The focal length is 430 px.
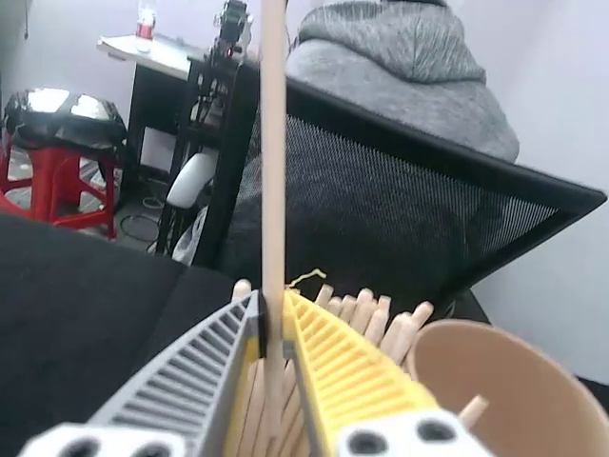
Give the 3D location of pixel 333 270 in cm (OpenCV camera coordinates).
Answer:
(5.8, 7.0, 63.8)

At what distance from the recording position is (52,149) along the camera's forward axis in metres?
1.35

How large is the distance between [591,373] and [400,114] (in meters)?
0.73

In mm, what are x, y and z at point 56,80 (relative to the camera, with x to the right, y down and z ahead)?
(-1070, -645, 1949)

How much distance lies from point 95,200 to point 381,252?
1.54 m

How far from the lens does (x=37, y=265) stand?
1.329ft

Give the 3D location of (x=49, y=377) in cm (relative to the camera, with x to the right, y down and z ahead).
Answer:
(-17.7, 11.1, 31.2)

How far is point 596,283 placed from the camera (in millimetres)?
967

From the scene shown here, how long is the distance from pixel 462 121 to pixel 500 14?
1.18m

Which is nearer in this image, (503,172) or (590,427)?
(590,427)

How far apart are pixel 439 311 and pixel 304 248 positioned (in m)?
0.28

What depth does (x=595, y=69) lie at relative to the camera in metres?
1.13

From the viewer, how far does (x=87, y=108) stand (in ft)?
4.64

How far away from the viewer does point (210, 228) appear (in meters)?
0.59

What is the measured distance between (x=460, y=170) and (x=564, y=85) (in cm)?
101.9

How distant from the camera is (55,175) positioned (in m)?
1.40

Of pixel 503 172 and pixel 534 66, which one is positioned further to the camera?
pixel 534 66

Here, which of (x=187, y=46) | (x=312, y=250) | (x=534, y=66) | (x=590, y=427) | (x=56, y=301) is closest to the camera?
(x=590, y=427)

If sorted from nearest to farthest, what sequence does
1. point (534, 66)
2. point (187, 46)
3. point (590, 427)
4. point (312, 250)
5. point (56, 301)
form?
point (590, 427), point (56, 301), point (312, 250), point (534, 66), point (187, 46)

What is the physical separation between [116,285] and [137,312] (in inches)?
1.65

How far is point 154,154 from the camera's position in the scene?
2.07m

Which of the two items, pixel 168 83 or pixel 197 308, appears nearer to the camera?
pixel 197 308

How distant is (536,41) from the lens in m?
1.39
